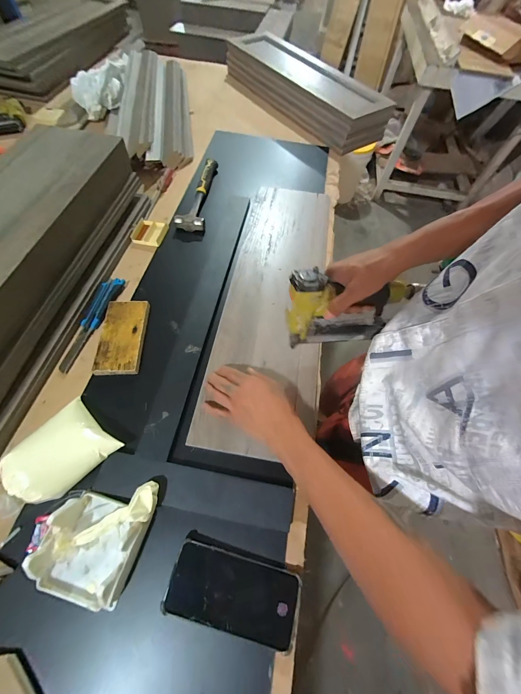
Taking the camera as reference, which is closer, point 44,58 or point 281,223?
point 281,223

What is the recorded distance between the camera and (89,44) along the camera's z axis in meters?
0.974

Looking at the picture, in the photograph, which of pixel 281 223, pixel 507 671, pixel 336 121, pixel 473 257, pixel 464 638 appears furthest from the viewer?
pixel 336 121

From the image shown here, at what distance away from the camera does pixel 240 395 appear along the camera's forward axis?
1.255 feet

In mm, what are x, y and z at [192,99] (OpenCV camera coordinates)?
(-237, -868, 932)

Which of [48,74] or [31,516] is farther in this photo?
[48,74]

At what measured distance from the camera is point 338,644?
92.4 centimetres

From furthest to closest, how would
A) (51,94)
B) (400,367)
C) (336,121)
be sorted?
1. (51,94)
2. (336,121)
3. (400,367)

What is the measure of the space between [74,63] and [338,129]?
959 millimetres

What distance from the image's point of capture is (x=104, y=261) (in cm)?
56.6

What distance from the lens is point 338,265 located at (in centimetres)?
37.3

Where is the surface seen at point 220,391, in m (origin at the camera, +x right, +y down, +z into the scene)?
(-0.061, 0.068, 0.407)

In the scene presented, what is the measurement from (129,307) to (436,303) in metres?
0.514

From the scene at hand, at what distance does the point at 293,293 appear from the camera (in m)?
0.376

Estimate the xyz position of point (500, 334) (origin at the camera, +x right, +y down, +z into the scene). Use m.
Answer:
(0.187, -0.009, 0.207)

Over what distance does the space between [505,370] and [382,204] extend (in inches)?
87.45

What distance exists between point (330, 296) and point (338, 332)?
0.294ft

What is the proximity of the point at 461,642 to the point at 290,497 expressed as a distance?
0.224m

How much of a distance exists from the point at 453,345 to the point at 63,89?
1366 millimetres

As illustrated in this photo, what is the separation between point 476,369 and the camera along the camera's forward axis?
0.232 meters

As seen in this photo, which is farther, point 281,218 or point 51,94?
point 51,94

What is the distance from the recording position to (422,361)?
0.315 m

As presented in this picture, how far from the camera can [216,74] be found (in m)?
1.065
